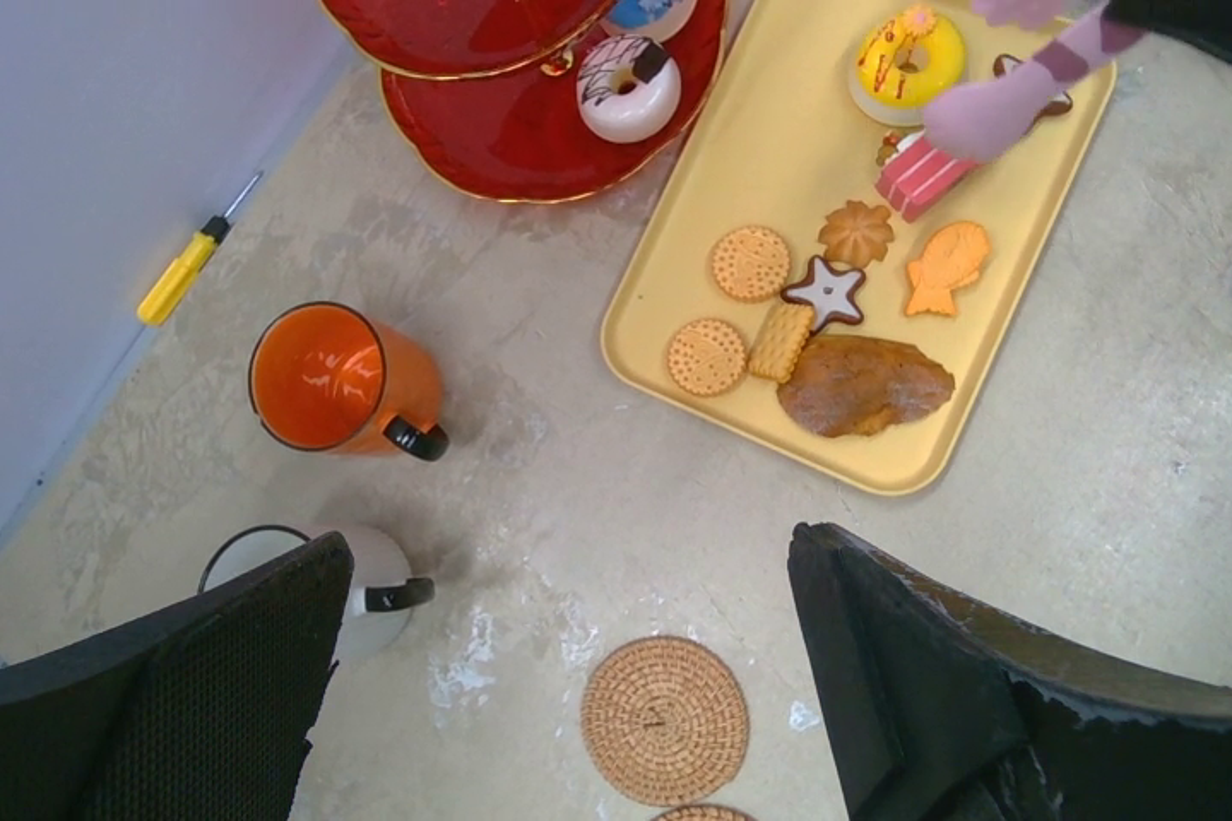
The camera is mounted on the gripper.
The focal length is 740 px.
Supposing the image were spun a quarter turn four times, would the orange mug near (344, 383) lie to the left or right of the star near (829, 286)?

Left

Does the orange mug near (344, 383) appear somewhere other than left of the photo's centre?

No

Suppose the star got nudged directly toward the white mug near (389, 590). Would it move to the right or left in the image?

Left

In pixel coordinates where y counts downward from the top row, which of the white mug near (389, 590) or the orange mug near (344, 383) has the larger y value?

The white mug

